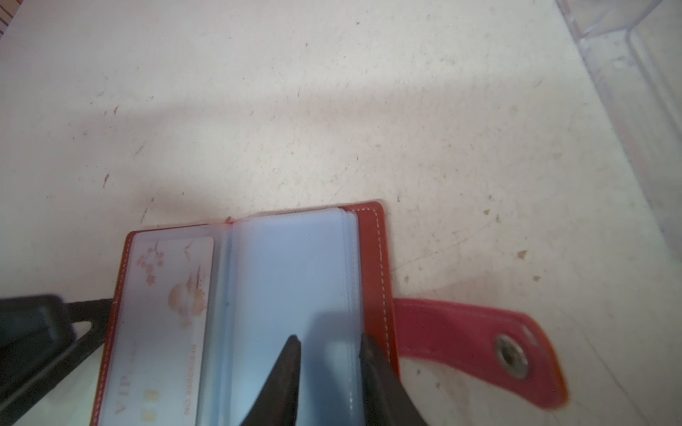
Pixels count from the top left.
What vertical correction in the tool frame aligns the tool tip with the red card holder at 380,258, in inches? up 0.9
Determine whether the pale blossom-print card at 166,313 is within 2 inches of the end-effector fingertips. Yes or no? No
In the direction the gripper is pointing, how far off is the red card holder at 380,258, in inches? 0.9
